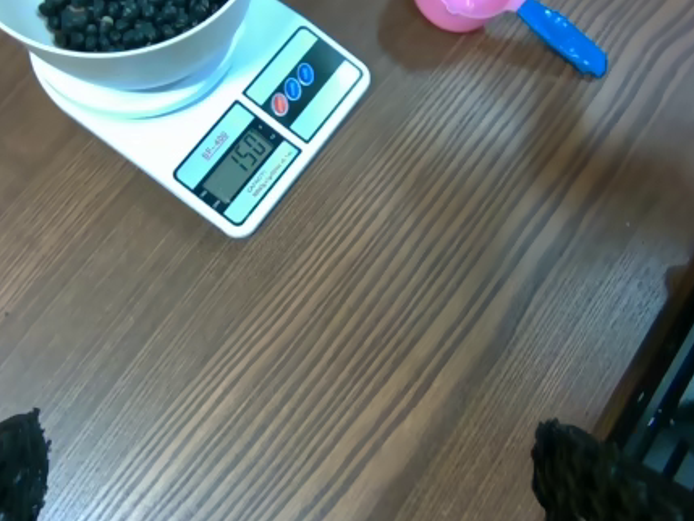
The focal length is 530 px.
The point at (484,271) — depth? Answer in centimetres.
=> 35.7
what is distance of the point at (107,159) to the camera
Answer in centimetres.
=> 34.2
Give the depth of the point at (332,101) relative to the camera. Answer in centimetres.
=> 35.3
